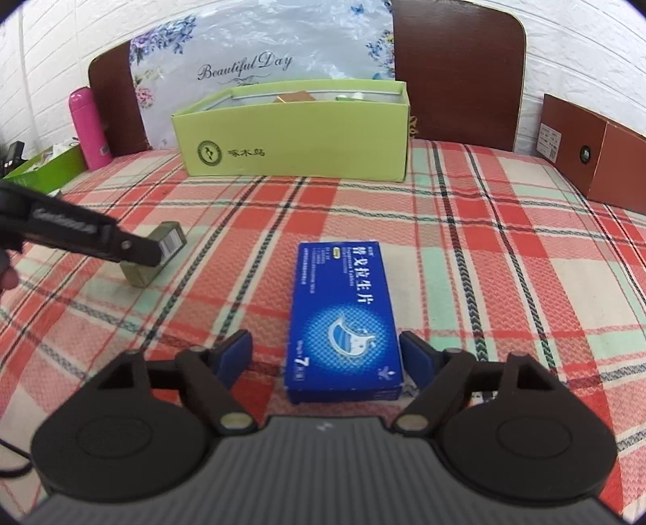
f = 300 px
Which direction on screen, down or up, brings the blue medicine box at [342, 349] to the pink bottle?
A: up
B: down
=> A
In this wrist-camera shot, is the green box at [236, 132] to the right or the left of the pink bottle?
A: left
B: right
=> B
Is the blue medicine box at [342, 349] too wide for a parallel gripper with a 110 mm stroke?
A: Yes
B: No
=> B
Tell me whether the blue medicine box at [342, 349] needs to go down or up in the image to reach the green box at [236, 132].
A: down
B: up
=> B
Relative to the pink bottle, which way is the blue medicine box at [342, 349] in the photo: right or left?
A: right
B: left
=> A
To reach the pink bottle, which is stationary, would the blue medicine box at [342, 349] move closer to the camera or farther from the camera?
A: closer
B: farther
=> B
